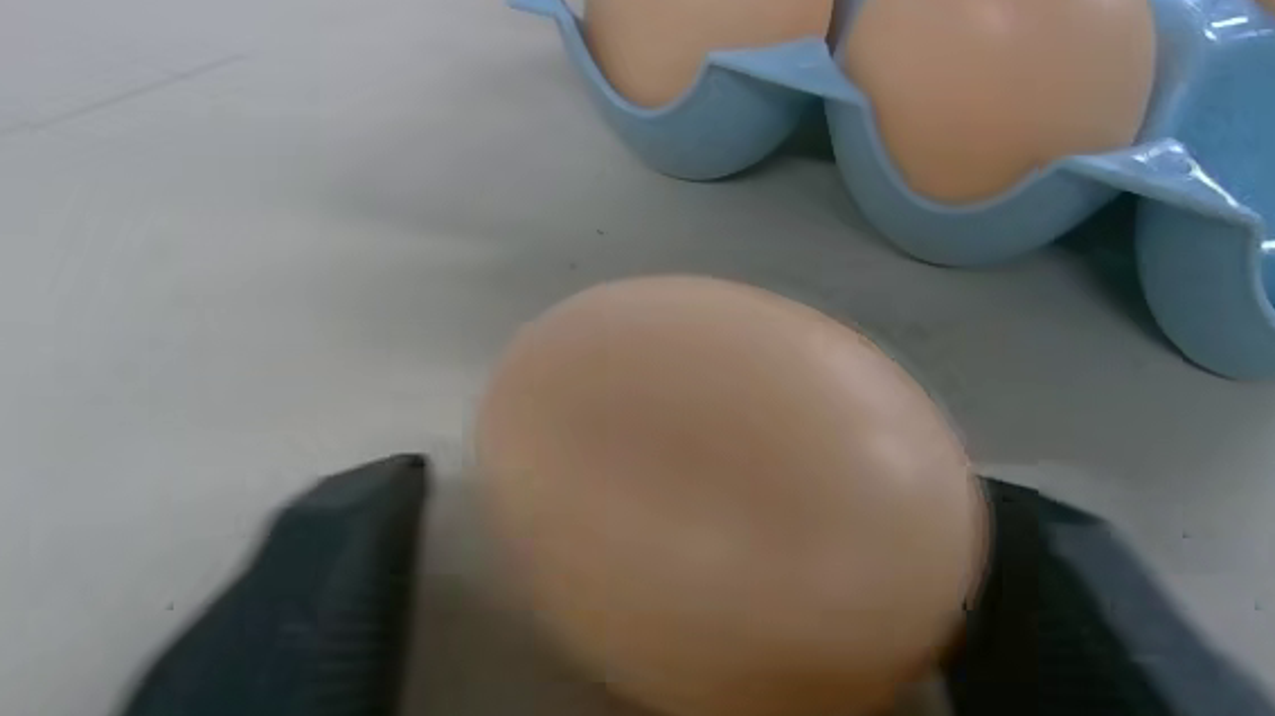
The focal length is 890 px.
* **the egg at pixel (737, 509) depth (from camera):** 7.1 cm
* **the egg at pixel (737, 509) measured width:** 4.7 cm
